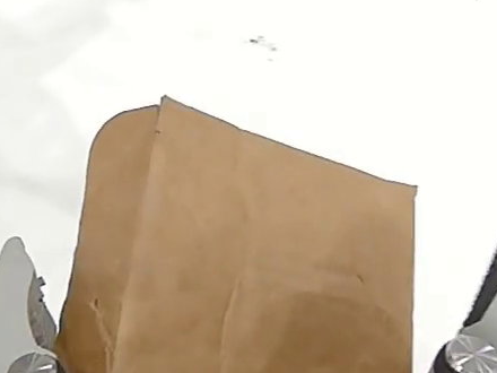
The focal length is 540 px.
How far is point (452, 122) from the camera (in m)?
0.267
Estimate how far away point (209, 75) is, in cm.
26.0
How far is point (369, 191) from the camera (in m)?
0.141
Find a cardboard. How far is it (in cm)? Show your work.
Position in the image: (240, 294)
Edges: (73, 271), (411, 295)
Size in the image = √((411 - 73)² + (295 - 271)²) = 339 px
Physical size ≈ 7.9 cm
Distance = focal length · physical size / size in the image = 540 · 7.9 / 339 = 12.6 cm
